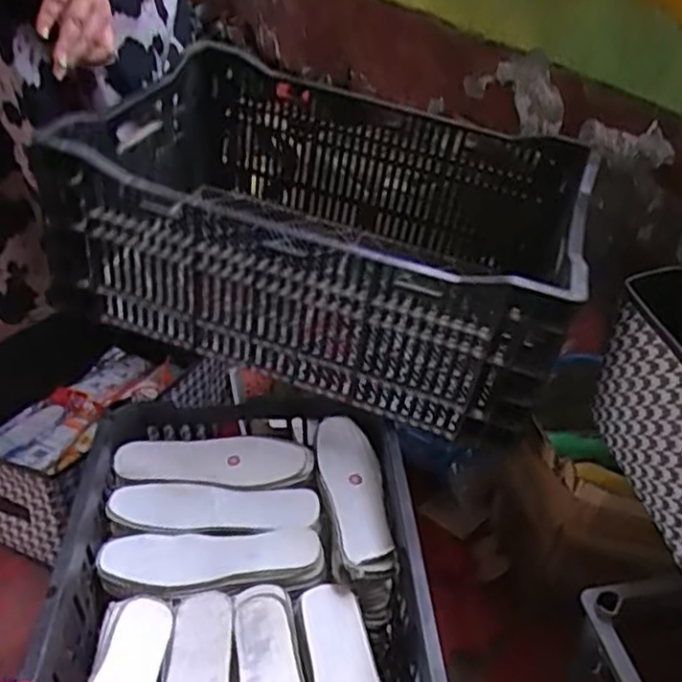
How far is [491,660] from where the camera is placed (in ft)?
2.830

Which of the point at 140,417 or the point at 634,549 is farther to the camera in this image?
the point at 140,417

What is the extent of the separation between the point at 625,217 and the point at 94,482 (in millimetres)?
914

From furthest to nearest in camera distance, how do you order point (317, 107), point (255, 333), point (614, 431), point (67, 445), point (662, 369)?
1. point (67, 445)
2. point (317, 107)
3. point (255, 333)
4. point (614, 431)
5. point (662, 369)

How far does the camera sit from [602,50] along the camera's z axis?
49.87 inches

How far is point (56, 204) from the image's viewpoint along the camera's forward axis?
86.4 centimetres

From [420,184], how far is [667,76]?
40.7 centimetres

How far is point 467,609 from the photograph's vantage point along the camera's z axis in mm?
913

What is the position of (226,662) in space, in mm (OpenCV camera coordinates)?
(-108, 302, 674)

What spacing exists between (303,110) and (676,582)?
77.4 centimetres

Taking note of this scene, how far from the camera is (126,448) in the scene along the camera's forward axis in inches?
34.26

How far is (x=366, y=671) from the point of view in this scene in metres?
0.654

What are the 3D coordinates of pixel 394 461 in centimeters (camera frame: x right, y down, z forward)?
(5.9, 13.4, 79.8)

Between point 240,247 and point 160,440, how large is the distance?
0.976 feet

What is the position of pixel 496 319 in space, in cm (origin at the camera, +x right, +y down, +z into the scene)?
(15.3, -2.1, 70.5)

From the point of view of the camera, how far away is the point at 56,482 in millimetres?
924

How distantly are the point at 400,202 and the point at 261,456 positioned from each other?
0.461 m

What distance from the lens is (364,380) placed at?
0.824 m

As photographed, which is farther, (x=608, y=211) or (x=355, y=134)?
(x=608, y=211)

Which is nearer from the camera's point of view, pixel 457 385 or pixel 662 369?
pixel 662 369

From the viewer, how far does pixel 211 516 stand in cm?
80.7

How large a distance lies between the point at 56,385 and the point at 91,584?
676 mm

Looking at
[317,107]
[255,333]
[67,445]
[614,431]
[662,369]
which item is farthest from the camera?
[67,445]
